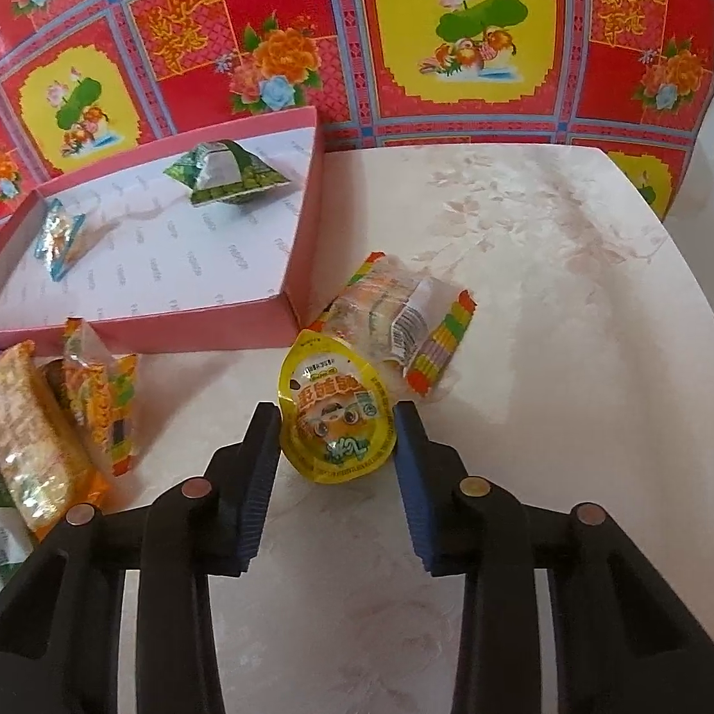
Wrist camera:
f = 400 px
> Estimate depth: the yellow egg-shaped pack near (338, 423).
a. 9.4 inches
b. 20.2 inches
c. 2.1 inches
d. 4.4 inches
d.
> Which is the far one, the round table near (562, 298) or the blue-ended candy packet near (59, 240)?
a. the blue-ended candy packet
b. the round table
a.
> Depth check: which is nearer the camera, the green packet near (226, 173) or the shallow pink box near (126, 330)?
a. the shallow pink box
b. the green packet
a.
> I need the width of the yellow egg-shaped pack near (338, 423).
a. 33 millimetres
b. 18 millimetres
a.
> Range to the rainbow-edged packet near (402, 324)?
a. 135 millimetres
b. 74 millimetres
a.
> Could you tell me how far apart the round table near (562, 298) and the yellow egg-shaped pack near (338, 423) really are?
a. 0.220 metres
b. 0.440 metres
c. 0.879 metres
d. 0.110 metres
d.
